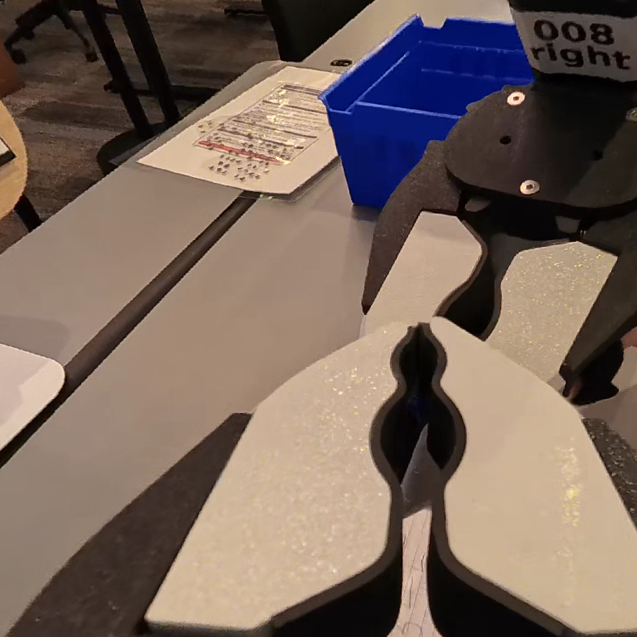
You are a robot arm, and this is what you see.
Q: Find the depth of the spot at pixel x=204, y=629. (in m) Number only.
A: 0.064
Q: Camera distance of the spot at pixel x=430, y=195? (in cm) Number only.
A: 18.5
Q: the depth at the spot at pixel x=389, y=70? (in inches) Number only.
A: 22.1
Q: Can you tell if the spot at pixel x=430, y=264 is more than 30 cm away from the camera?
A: No.
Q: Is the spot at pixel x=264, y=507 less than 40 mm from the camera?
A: No.
